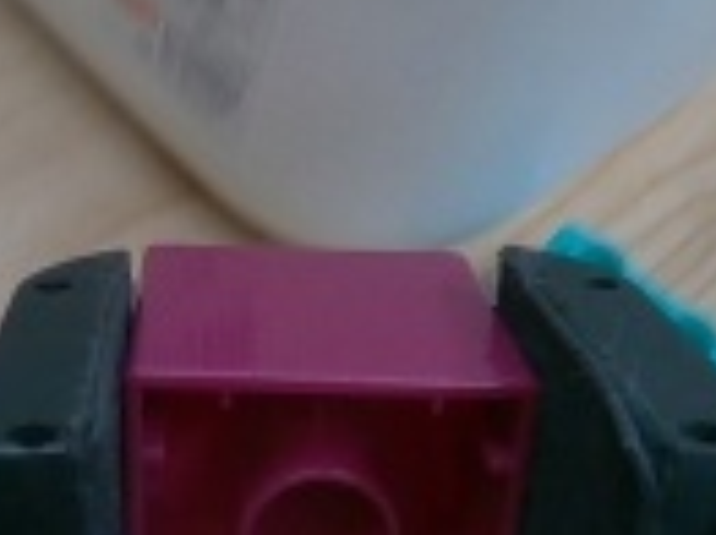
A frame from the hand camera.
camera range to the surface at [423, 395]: 0.089 m
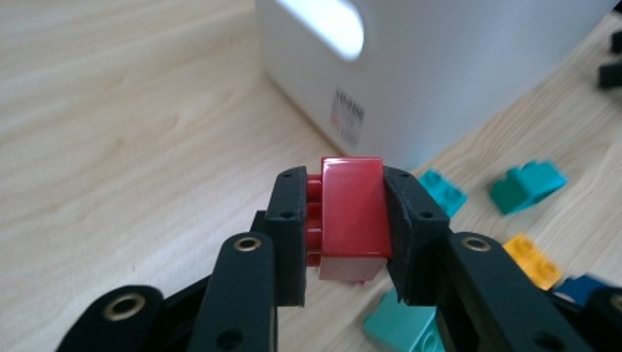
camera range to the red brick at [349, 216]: 0.095 m
